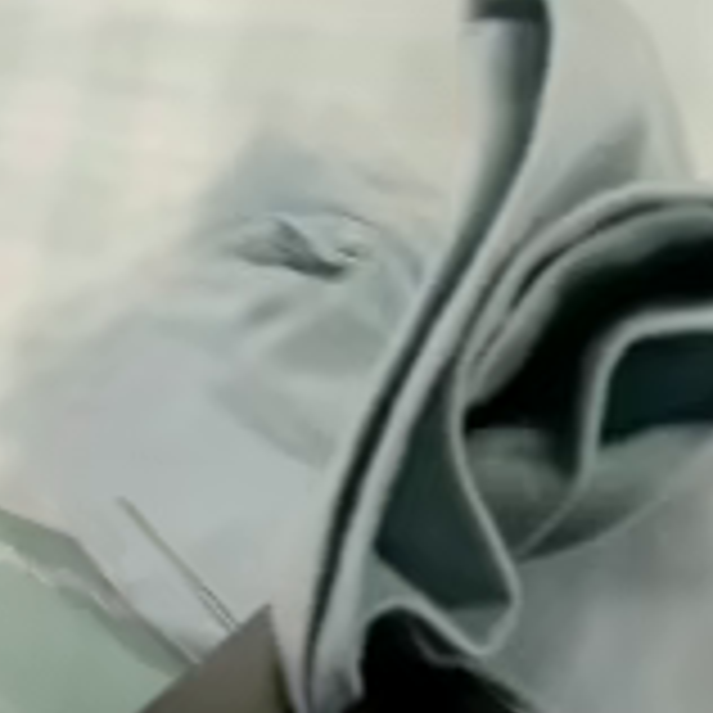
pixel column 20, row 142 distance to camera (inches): 19.5
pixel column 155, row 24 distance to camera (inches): 18.7
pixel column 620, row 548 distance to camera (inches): 13.2
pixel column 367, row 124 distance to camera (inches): 16.4
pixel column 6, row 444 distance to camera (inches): 18.0
